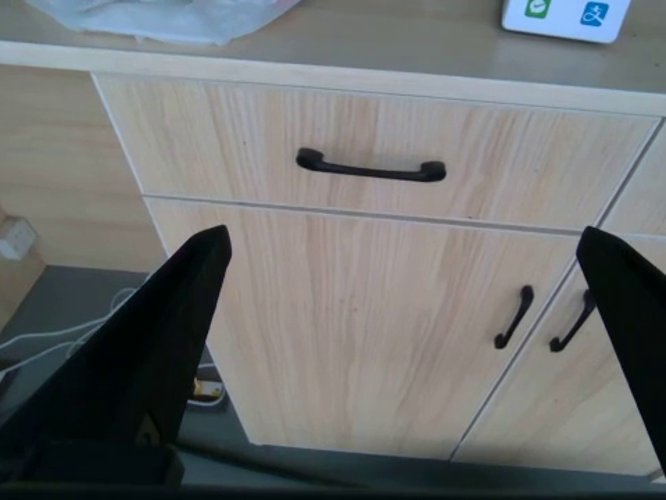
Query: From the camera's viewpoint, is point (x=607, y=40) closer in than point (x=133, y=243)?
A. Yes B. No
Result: A. Yes
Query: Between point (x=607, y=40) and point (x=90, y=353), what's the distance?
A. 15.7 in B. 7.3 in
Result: A. 15.7 in
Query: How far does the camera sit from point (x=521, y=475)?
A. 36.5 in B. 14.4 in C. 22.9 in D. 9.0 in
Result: A. 36.5 in
